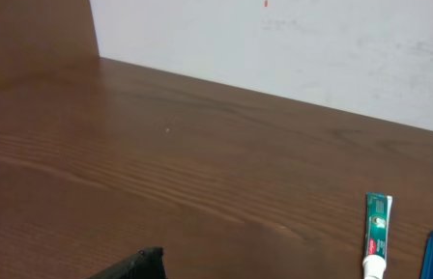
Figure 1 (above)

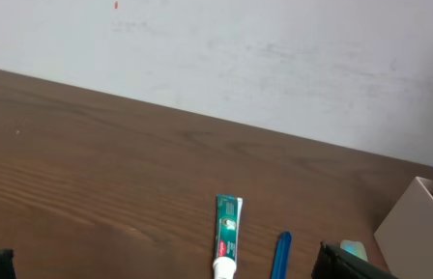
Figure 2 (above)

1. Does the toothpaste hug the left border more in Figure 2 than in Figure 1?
yes
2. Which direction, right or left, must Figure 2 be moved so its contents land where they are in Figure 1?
right
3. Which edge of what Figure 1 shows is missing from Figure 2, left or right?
left
